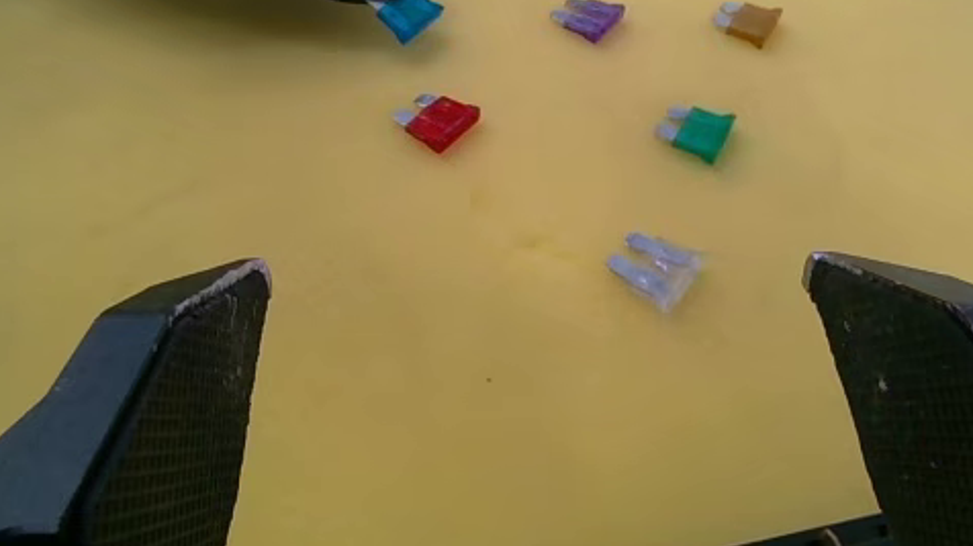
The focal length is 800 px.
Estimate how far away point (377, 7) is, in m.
0.232
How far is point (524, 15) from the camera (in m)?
0.249
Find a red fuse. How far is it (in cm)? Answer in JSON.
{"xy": [442, 121], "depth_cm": 21.2}
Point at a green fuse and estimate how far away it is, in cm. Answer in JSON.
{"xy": [698, 131], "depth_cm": 21.4}
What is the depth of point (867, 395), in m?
0.091
